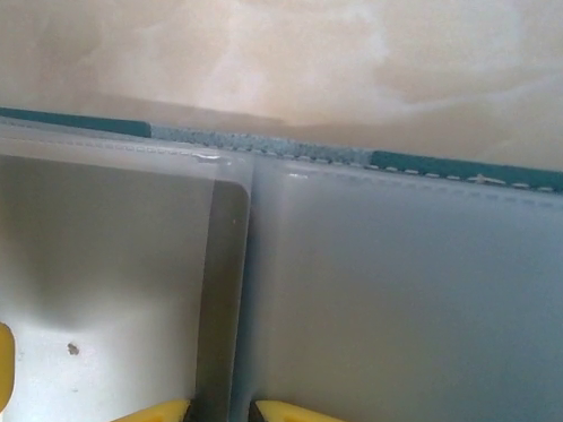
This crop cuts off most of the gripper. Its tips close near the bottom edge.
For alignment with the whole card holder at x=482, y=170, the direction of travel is right.
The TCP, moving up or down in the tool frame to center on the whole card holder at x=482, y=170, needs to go 53mm up.
